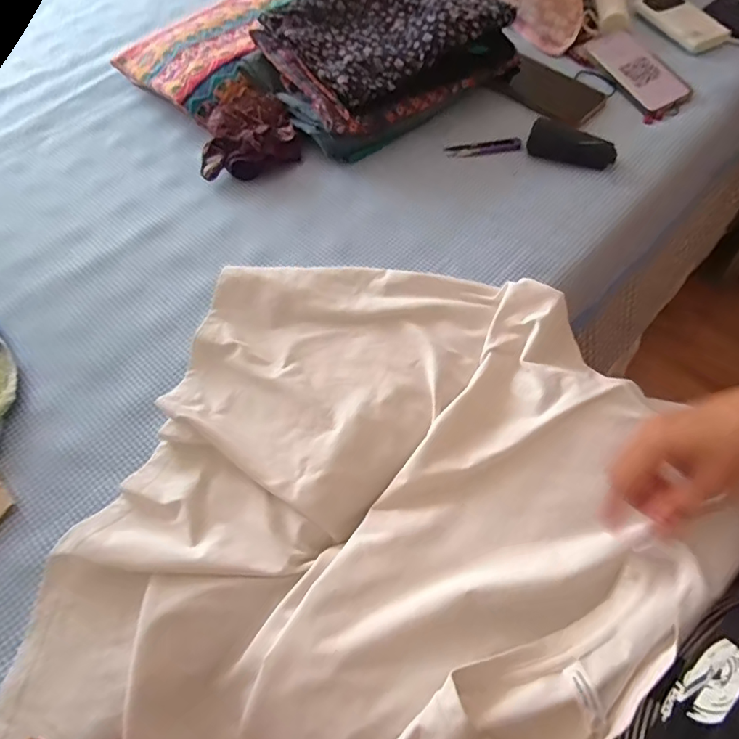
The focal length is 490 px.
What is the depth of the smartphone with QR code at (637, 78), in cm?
70.9
